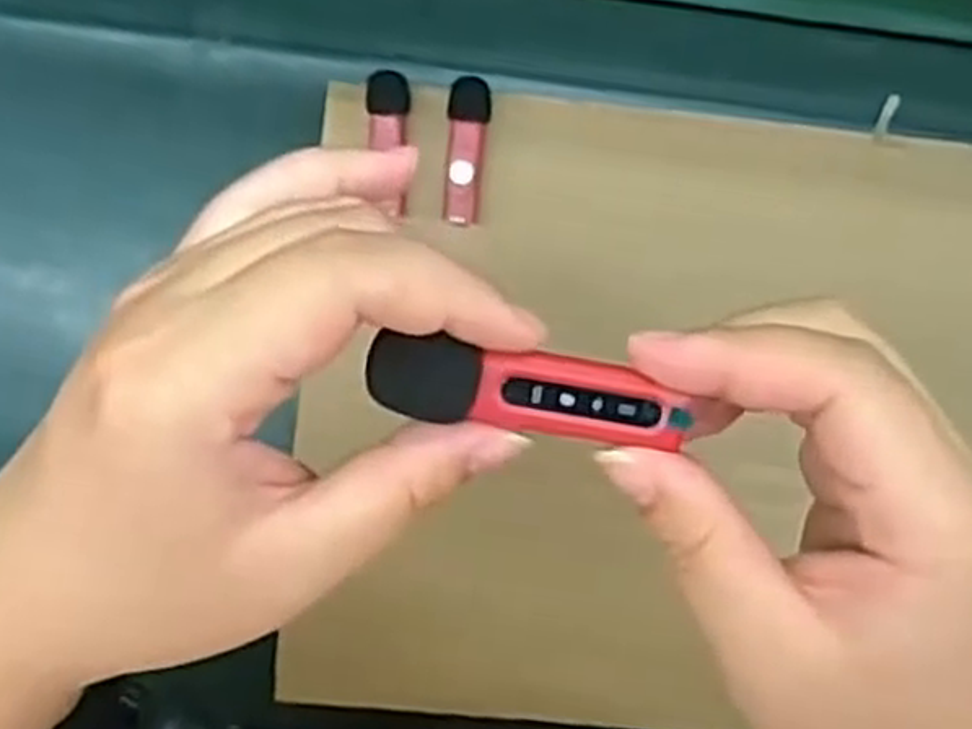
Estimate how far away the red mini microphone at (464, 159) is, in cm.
53.7
